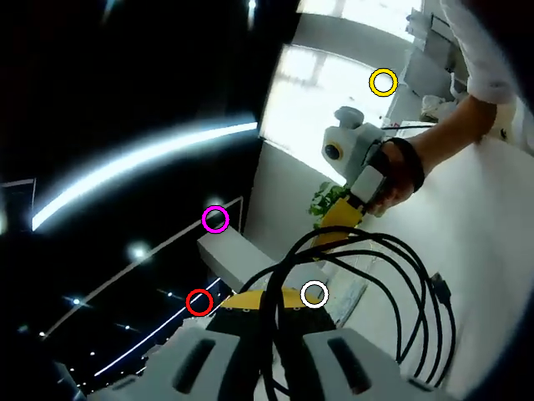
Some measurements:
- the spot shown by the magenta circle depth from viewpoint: 3.63 metres
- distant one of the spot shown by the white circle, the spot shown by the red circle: the spot shown by the red circle
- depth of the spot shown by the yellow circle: 1.49 metres
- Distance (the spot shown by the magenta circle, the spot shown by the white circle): 3.24 metres
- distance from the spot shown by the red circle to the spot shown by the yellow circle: 6.85 metres
